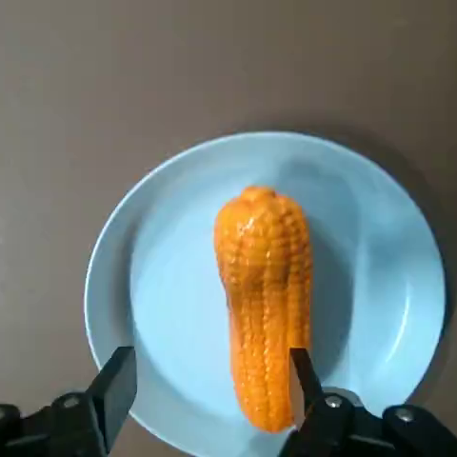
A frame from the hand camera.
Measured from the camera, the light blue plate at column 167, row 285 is 8.0in away.
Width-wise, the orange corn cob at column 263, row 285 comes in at 1.5in.
